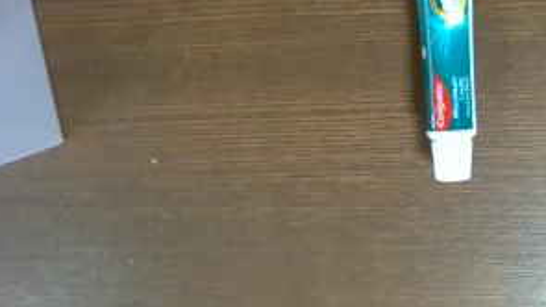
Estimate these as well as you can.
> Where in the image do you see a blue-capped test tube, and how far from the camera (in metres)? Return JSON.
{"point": null, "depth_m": null}
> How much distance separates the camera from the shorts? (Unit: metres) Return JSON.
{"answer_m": null}
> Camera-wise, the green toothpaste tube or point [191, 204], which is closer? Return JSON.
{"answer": "green toothpaste tube"}
